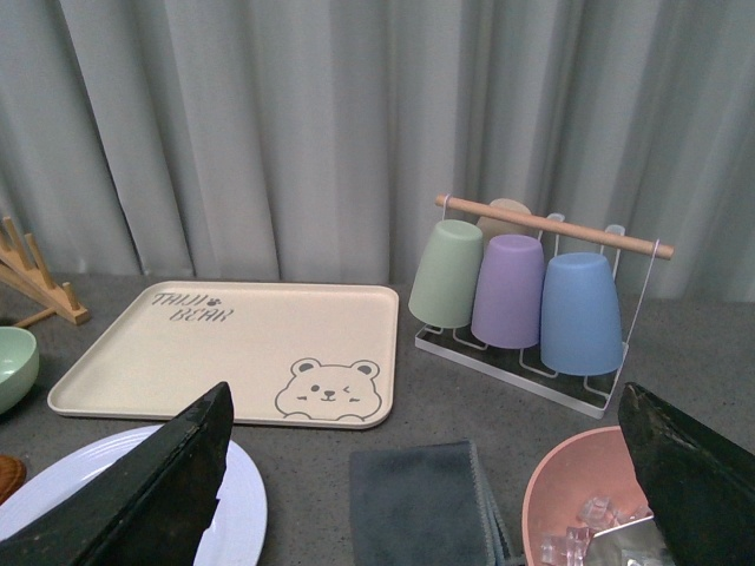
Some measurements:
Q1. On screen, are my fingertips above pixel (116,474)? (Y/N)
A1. Y.

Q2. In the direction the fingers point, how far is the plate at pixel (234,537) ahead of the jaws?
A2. Estimated 14.2 centimetres.

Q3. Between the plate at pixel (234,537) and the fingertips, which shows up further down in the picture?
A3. In the picture, the plate at pixel (234,537) appears further down.

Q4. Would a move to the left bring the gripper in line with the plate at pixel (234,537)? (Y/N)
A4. Y

